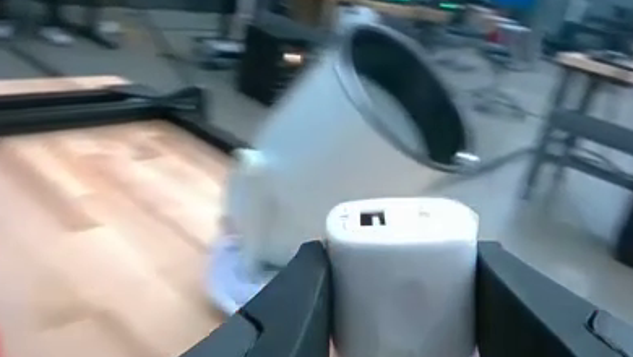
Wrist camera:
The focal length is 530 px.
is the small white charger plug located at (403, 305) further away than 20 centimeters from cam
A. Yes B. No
B
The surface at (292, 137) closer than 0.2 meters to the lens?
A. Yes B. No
B
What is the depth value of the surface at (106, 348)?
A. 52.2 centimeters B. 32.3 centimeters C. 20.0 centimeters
B
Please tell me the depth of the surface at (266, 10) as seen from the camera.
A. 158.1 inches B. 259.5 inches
A
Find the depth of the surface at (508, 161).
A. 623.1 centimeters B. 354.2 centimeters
B
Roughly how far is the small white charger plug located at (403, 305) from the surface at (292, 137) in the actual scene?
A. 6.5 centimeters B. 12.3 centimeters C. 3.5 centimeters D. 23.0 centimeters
D
